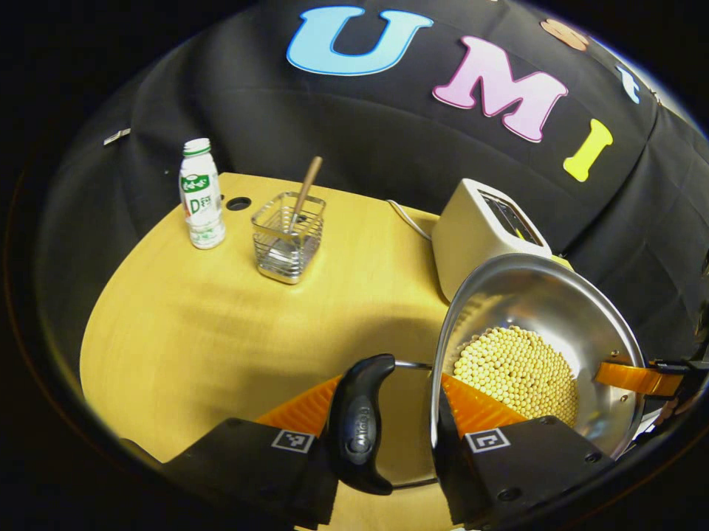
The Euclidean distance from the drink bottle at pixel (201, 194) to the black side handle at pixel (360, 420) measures 352 millimetres.
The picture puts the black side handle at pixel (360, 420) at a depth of 80 millimetres.
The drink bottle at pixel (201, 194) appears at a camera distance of 276 millimetres.
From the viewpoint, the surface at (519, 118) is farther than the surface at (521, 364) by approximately 243 millimetres.
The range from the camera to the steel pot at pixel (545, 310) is 190 millimetres.
